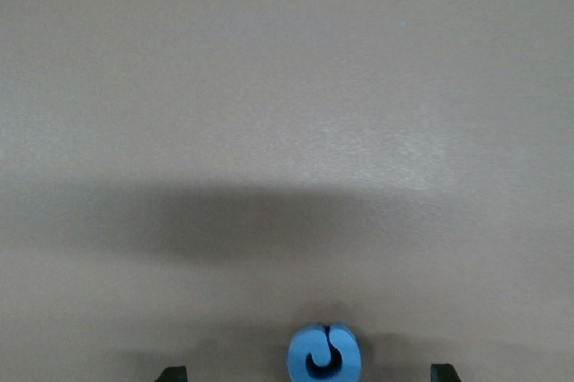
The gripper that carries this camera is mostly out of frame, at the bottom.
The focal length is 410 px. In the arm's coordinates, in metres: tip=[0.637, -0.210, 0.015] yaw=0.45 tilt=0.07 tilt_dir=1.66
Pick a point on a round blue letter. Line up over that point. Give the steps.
Round blue letter: at (324, 362)
Where the gripper would land: (311, 360)
Gap right in the image: about 0.006 m
Gap up in the image: about -0.002 m
Image right, in the arm's axes = (cos(yaw), sin(yaw)) = (cos(0.45), sin(0.45)) = (0.900, 0.435)
Image up, in the arm's axes = (-sin(yaw), cos(yaw)) = (-0.435, 0.900)
Move = gap right * image right + gap up * image up = 0.006 * (0.900, 0.435) + (-0.002) * (-0.435, 0.900) = (0.006, 0.001) m
Target = tip + move = (0.637, -0.210) + (0.006, 0.001) = (0.643, -0.209) m
Length of the move = sqrt(0.006^2 + 0.001^2) = 0.006 m
Already lined up (within 0.02 m)? 0.006 < 0.02, so yes
